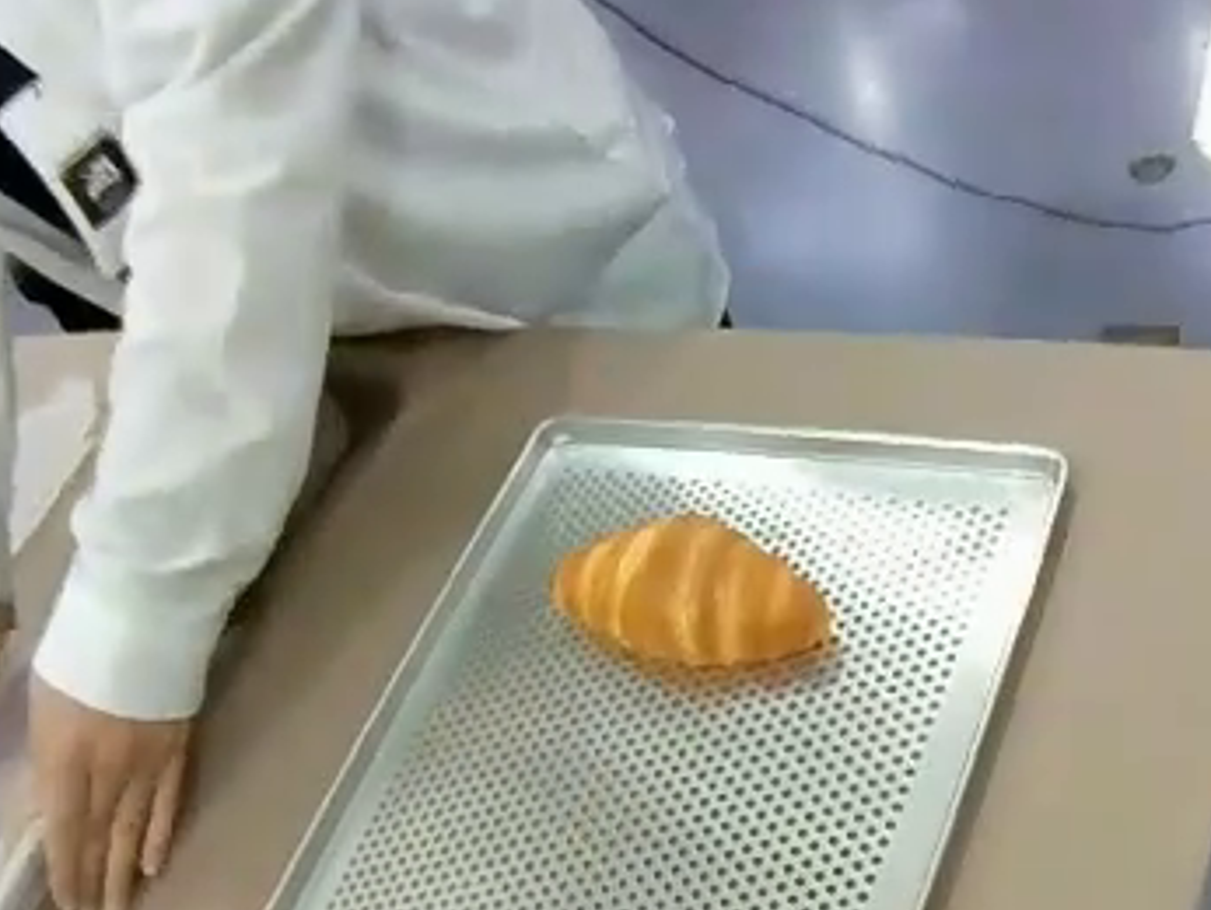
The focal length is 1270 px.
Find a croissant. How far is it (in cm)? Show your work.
Position in the image: (673, 589)
Endpoints: (691, 516), (691, 666)
Size in the image = 666 - 516 = 150 px
Actual size ≈ 6.8 cm
Depth = focal length * actual size / size in the image = 1270 * 6.8 / 150 = 57.6 cm
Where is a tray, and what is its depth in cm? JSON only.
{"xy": [628, 887], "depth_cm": 53.1}
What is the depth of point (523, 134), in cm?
71.9
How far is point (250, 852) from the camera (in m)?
0.62
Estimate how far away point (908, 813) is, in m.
0.50
